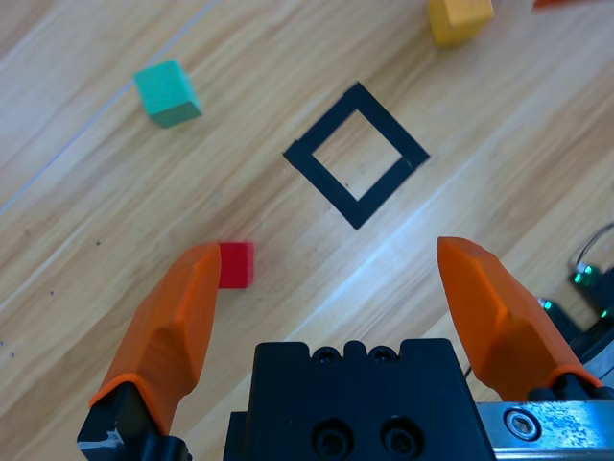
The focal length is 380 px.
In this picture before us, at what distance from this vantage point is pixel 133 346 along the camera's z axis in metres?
0.087

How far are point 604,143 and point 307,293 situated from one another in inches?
12.86

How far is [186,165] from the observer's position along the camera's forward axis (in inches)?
14.40

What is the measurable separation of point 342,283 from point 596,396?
29.0 cm

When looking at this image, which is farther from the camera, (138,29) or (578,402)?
(138,29)

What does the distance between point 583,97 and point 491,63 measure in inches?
3.80

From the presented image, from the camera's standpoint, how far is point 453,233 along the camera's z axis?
1.203 feet

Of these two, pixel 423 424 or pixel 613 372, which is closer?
pixel 423 424

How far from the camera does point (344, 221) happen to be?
0.367m

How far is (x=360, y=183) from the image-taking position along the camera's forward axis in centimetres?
36.6

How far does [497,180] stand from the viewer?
1.202 feet

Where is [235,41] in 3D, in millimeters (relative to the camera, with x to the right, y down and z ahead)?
(-68, -186, 364)

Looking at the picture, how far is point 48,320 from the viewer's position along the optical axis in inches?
14.44

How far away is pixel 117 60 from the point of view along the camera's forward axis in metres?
0.364

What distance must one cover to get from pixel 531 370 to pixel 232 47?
0.369m

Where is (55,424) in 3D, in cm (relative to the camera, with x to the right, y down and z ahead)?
(-24.7, 18.8, 36.7)

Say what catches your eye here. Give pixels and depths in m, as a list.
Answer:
- yellow cube (460, 17): 0.325 m
- green cube (168, 93): 0.324 m
- rectangle (321, 188): 0.366 m
- red cube (235, 264): 0.325 m
